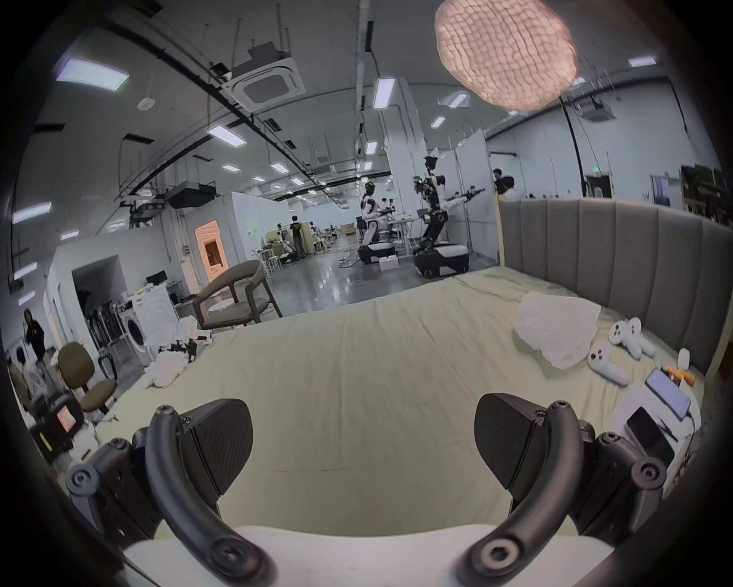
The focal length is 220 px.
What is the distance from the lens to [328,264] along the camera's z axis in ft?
17.252

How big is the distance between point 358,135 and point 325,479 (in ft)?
26.427

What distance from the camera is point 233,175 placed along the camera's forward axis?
5.984 m

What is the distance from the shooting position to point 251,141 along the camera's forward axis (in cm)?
499.5

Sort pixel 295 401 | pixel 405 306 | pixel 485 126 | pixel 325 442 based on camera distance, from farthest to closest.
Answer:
pixel 485 126, pixel 405 306, pixel 295 401, pixel 325 442

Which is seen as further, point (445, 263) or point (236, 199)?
point (236, 199)

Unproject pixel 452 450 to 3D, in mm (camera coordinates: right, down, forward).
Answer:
(139, 255, 277)

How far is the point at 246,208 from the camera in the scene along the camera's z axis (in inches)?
249.39

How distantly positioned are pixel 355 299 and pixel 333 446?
230.0cm

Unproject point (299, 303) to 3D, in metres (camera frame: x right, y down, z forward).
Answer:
(-0.968, 0.135, 3.020)

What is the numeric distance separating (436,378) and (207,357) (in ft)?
3.003

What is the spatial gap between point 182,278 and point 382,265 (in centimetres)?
666.2

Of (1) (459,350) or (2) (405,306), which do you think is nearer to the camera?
(1) (459,350)

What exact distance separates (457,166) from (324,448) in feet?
12.319

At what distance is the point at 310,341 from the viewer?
2.457 feet

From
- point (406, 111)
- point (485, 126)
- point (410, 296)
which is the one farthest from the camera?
point (485, 126)

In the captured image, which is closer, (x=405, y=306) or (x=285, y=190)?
(x=405, y=306)

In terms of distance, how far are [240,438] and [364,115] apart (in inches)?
297.01

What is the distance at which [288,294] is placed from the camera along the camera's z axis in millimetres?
3614

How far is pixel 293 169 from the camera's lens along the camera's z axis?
6814mm

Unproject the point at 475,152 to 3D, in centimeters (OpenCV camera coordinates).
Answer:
(142.0, -184.9, 222.0)

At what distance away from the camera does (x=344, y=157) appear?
6.900m

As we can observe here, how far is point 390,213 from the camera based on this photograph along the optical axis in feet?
12.905
